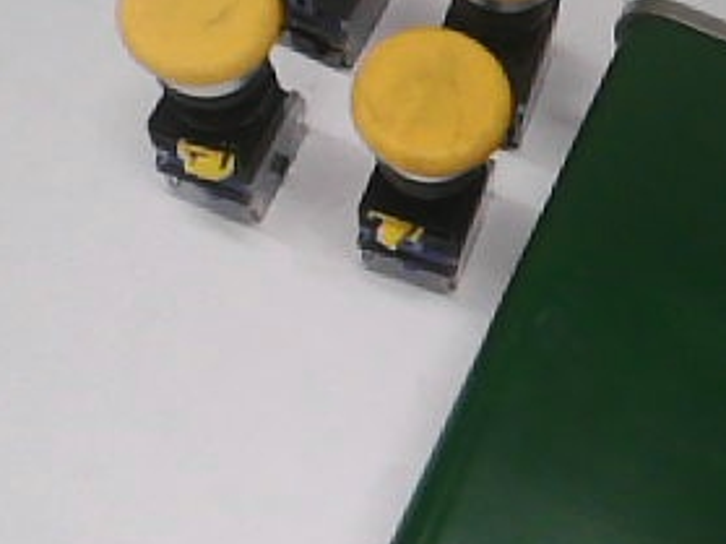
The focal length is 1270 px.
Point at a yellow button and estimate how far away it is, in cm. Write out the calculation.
Position in the image: (433, 92)
Edges: (362, 137), (501, 67)
Apparent size = √((501 - 362)² + (137 - 67)²) = 156 px
Actual size ≈ 3.8 cm
Depth = focal length · actual size / apparent size = 1270 · 3.8 / 156 = 30.9 cm
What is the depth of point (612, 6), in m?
0.399
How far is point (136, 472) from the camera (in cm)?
34.6
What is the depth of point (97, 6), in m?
0.386
